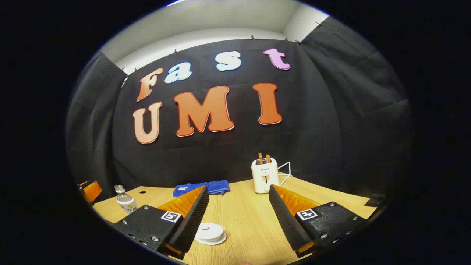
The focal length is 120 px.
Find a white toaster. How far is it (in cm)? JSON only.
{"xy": [264, 176], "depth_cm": 48.0}
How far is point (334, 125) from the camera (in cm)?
61.0
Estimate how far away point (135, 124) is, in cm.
66.1
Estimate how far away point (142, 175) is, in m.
0.658
